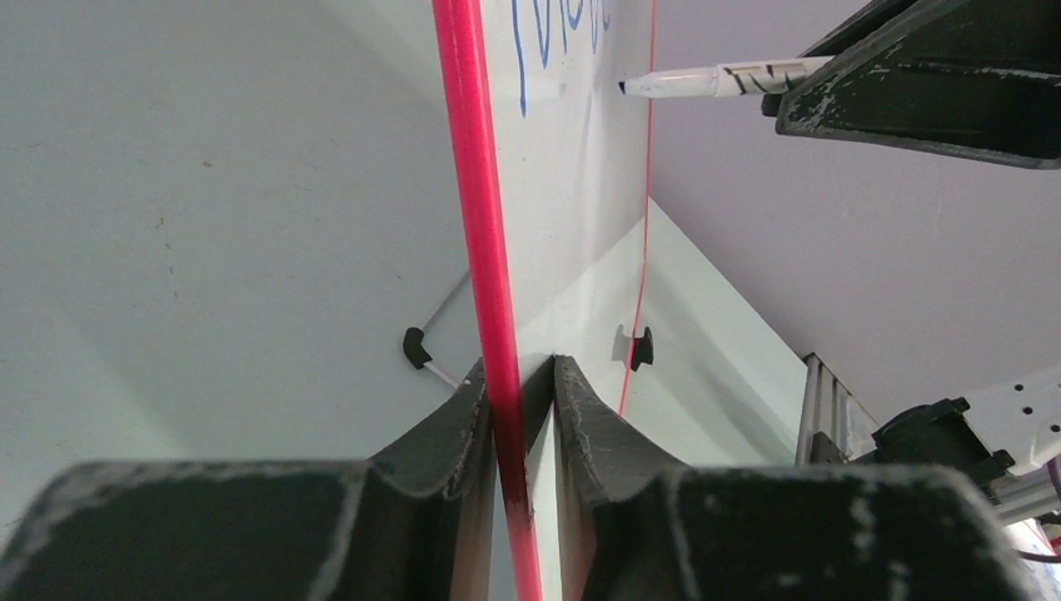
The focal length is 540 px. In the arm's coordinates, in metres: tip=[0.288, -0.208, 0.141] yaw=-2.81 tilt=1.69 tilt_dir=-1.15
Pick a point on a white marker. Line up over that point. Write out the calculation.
White marker: at (767, 75)
Where the gripper would land: (528, 370)
Offset right in the picture: about 0.029 m
Offset up in the picture: about 0.072 m
Picture right, in the arm's axes = (cos(yaw), sin(yaw)) = (cos(-2.81), sin(-2.81)) = (-0.946, -0.326)
Picture up, in the arm's axes = (-sin(yaw), cos(yaw)) = (0.326, -0.946)
Move = offset right * picture right + offset up * picture up = 0.029 * (-0.946, -0.326) + 0.072 * (0.326, -0.946) = (-0.004, -0.078) m
Goal = tip + move = (0.288, -0.208) + (-0.004, -0.078) = (0.284, -0.286) m
Distance to move = sqrt((-0.004)^2 + (-0.078)^2) = 0.078 m
Already lined up (within 0.02 m)? 0.078 >= 0.02, so no
